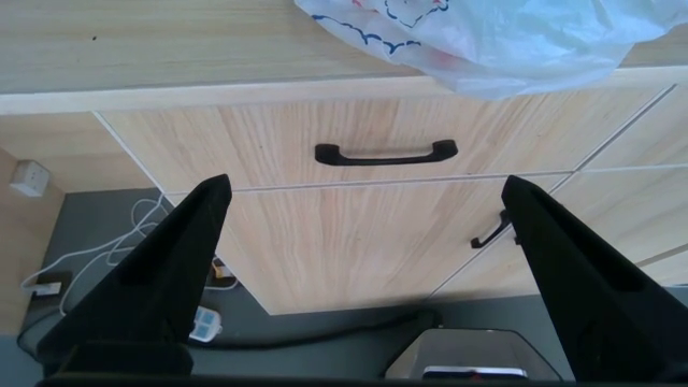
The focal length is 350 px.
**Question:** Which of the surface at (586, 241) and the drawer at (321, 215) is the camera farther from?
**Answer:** Looks like the drawer at (321, 215).

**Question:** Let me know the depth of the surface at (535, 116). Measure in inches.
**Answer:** It's roughly 12.0 inches from the lens.

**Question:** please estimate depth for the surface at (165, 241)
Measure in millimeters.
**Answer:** Estimated at 95 millimeters.

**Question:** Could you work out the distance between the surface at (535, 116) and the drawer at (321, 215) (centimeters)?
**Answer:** approx 25.0 centimeters

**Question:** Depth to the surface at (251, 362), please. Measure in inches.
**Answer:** I'd estimate 37.6 inches.

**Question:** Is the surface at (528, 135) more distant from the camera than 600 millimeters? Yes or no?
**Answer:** no

